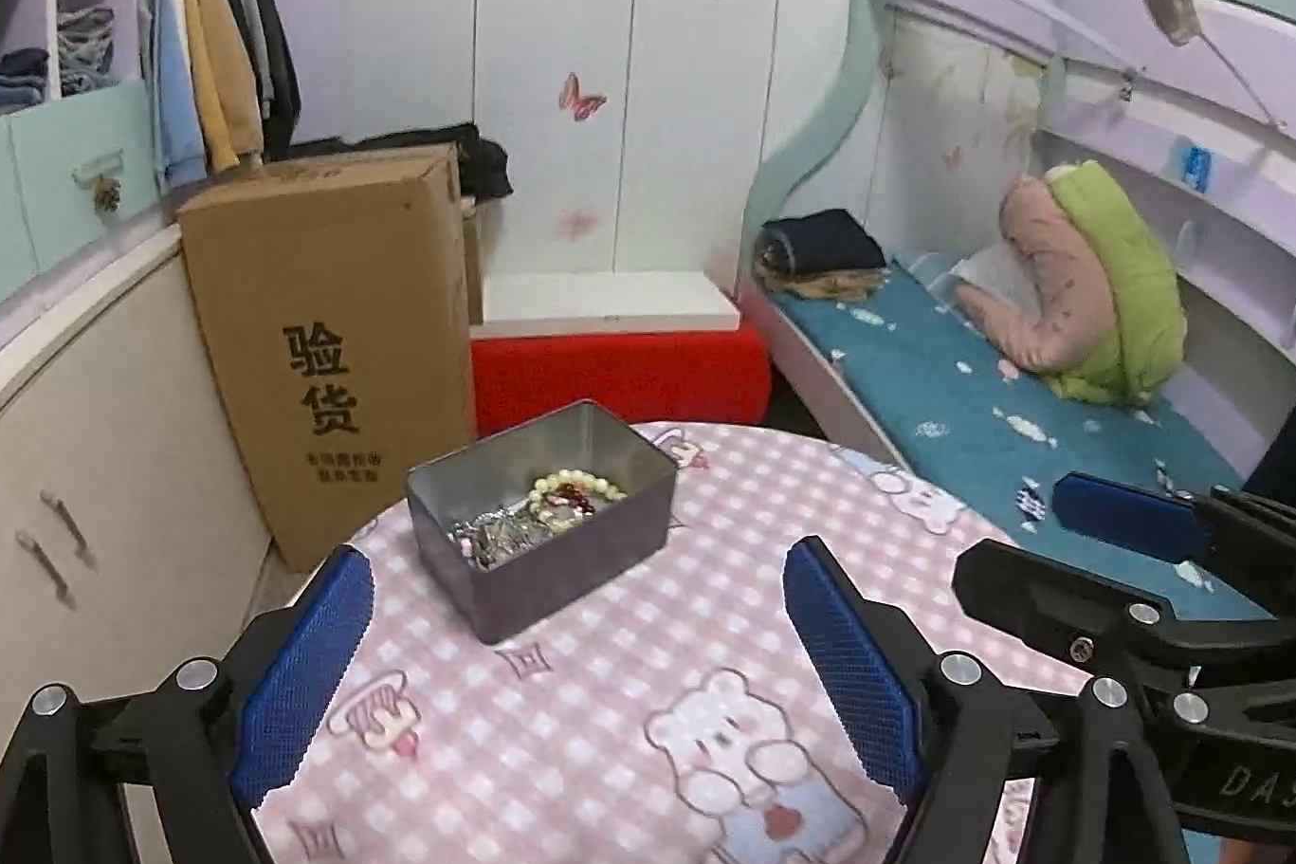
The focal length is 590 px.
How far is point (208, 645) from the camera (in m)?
0.82
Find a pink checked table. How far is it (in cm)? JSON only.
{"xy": [582, 763], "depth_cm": 25.3}
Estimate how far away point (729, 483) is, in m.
0.43
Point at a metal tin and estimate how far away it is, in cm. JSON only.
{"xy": [573, 556], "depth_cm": 31.6}
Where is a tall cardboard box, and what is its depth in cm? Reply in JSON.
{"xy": [337, 346], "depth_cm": 90.7}
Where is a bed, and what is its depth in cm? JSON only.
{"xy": [961, 386], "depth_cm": 110.6}
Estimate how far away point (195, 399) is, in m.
0.86
